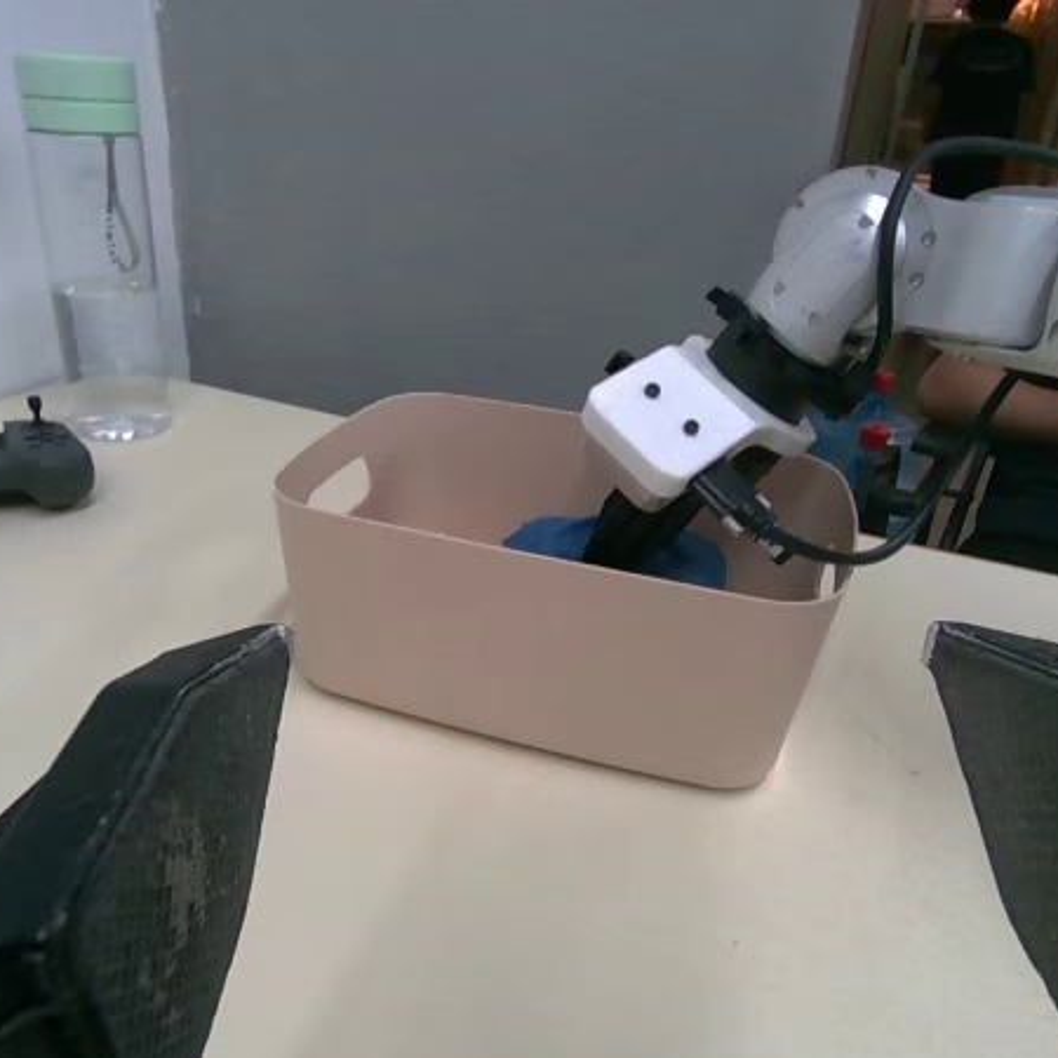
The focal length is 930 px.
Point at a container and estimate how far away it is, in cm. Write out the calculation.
Pixel: (666, 680)
Endpoints: (279, 508), (818, 650)
Span in the image = √((818 − 279)² + (650 − 508)²) = 557 px
True span ≈ 21.0 cm
Distance = focal length × true span ÷ span in the image = 930 × 21.0 ÷ 557 = 35.1 cm
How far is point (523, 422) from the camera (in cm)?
47.9
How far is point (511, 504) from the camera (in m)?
0.50
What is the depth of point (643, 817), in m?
0.36
